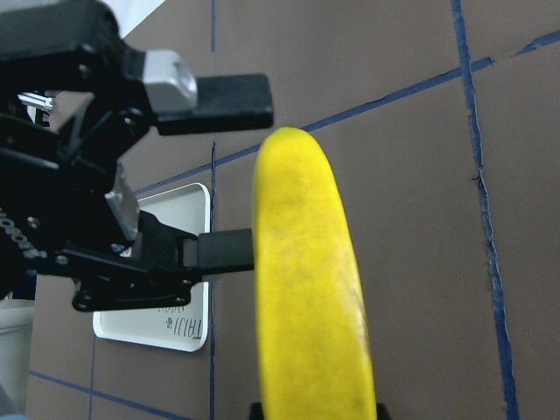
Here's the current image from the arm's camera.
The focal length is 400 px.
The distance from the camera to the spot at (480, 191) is 377 mm.
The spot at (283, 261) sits 138 mm from the camera.
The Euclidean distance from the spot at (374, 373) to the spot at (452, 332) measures 96 mm.
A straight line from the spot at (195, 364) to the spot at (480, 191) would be 477 mm long.
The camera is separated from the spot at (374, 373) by 424 mm.
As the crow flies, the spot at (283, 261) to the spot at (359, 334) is 34 mm.
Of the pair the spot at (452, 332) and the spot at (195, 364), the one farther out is the spot at (195, 364).
